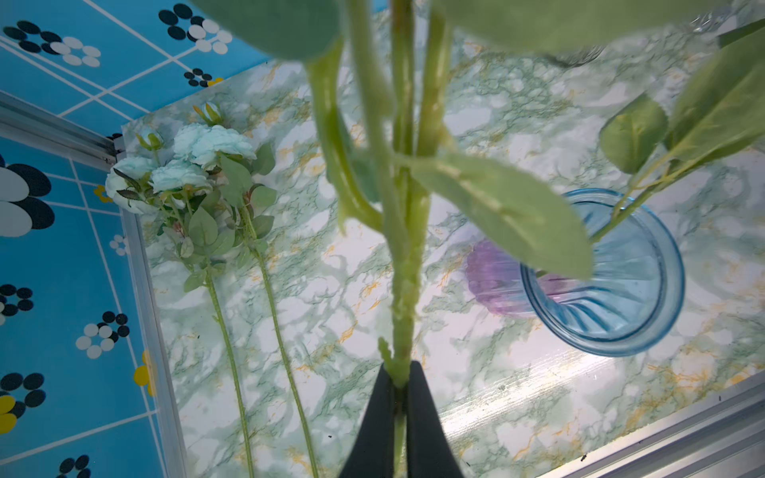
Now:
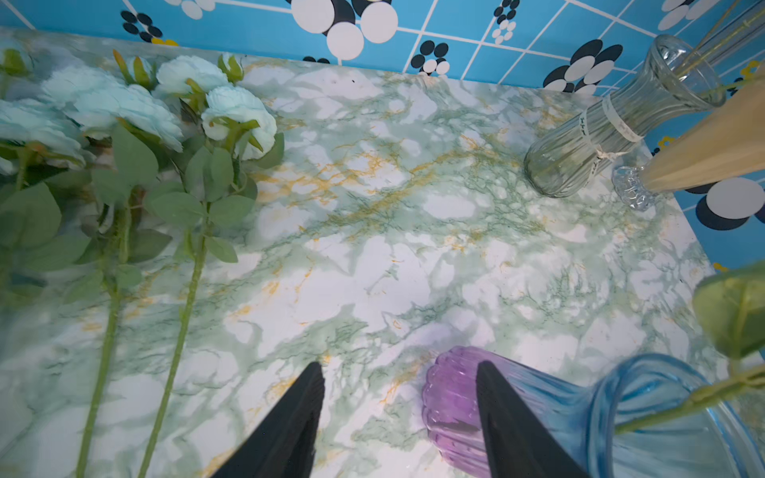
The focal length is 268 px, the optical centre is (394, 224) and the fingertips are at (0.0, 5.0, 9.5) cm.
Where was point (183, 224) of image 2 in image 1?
[277, 206]
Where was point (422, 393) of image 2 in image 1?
[468, 274]
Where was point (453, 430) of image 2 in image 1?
[498, 289]
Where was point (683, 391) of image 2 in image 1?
[609, 208]
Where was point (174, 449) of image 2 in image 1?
[320, 331]
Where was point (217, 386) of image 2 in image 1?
[331, 295]
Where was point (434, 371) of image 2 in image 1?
[475, 255]
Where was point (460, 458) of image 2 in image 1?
[509, 306]
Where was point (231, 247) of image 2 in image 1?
[309, 211]
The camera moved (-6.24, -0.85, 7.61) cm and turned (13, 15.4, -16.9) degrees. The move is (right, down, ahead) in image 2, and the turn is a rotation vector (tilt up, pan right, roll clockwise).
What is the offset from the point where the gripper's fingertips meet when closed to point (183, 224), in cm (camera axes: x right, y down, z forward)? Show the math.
In image 1: (277, 206)
Lens distortion: small
With the camera's turn undone = (277, 206) rotated by (-13, -15.4, 16.9) degrees = (182, 218)
Shift in y = 218 - 224 = -6 px, too small to triangulate
Depth ≈ 25.7 cm
Right of the camera ≈ -20.4 cm
Down from the camera ≈ 0.0 cm
From the fingertips = (right, down, depth) - fingertips = (-20.4, 0.0, 25.7) - (0.0, 5.0, 9.5) = (-20.4, -5.0, 16.2) cm
Between the fingers? no
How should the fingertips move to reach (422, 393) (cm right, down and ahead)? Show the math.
In image 1: (468, 274)
Lens distortion: small
With the camera's turn undone = (468, 274) rotated by (-13, -15.4, 16.9) degrees = (370, 348)
Shift in x = 370 - 422 = -52 px
Pixels from centre = 370 - 394 = -24 px
Depth = (focal length · move right - pixels from centre · move ahead) / shift = (268 · (-6.24) - (-24) · 7.61) / (-52) = (-1672.32 - (-182.64)) / (-52) = -1489.68 / (-52) = 28.6 cm
Right of the camera ≈ 3.0 cm
Down from the camera ≈ 16.9 cm
From the fingertips = (right, down, depth) - fingertips = (3.0, 16.9, 28.6) - (0.0, 5.0, 9.5) = (3.0, 11.9, 19.1) cm
Between the fingers? no
